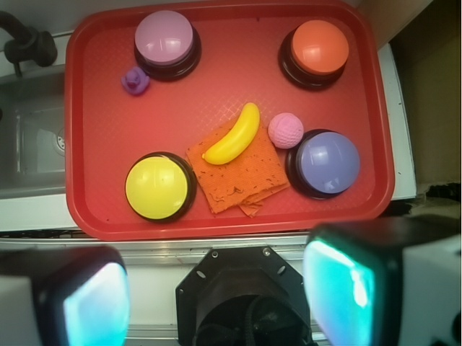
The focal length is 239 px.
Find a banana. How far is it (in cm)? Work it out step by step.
Pixel: (233, 135)
Edges: (213, 163), (259, 111)
Size in the image = sqrt((259 - 213)^2 + (163 - 111)^2) = 69 px
Physical size ≈ 8.3 cm
Depth = focal length * physical size / size in the image = 239 * 8.3 / 69 = 28.7 cm
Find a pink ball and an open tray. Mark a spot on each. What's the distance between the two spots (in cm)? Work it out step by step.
Pink ball: pixel (285, 130), depth ≈ 27.1 cm
Open tray: pixel (95, 144), depth ≈ 29.9 cm
Offset in the image plane ≈ 23.5 cm
Depth offset = 29.9 - 27.1 = 2.8 cm
Total distance = sqrt(offset in the image plane^2 + depth offset^2) = sqrt(23.5^2 + 2.8^2) = 23.7 cm
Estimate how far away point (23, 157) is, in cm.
30.5
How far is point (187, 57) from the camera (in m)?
0.29
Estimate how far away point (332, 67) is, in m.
0.28
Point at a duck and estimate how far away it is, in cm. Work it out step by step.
Pixel: (133, 80)
Edges: (126, 73), (144, 91)
Size in the image = sqrt((144 - 126)^2 + (91 - 73)^2) = 25 px
Physical size ≈ 3.0 cm
Depth = focal length * physical size / size in the image = 239 * 3.0 / 25 = 28.7 cm
